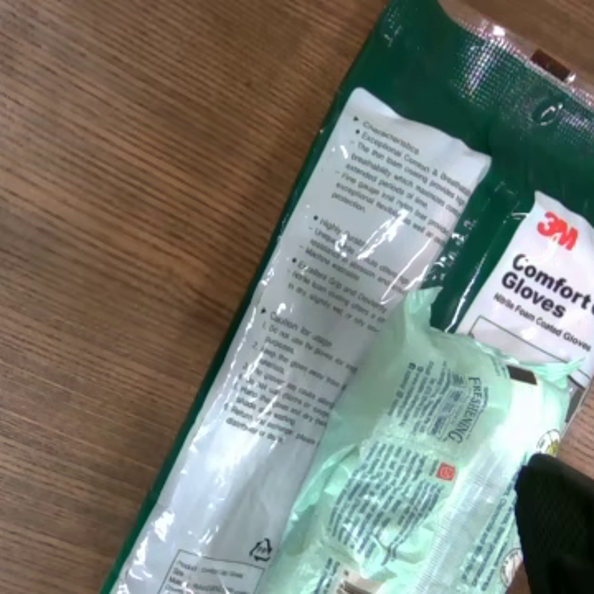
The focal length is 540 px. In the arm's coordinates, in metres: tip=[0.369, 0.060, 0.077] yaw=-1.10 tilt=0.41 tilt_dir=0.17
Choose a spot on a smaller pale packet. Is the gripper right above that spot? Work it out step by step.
Smaller pale packet: pixel (446, 413)
Going straight down, the gripper lands at: (208, 380)
Error right in the image ≈ 0.064 m
Error up in the image ≈ -0.001 m
Image right, in the arm's axes = (cos(yaw), sin(yaw)) = (cos(-1.10), sin(-1.10)) = (0.454, -0.891)
Image up, in the arm's axes = (-sin(yaw), cos(yaw)) = (0.891, 0.454)
Move = error right × image right + error up × image up = 0.064 × (0.454, -0.891) + (-0.001) × (0.891, 0.454) = (0.028, -0.057) m
New position = tip + move = (0.369, 0.060) + (0.028, -0.057) = (0.397, 0.003) m
Length of the move = √(0.028² + (-0.057)²) = 0.064 m
Lined up (within 0.02 m)? 0.064 ≥ 0.02, so no
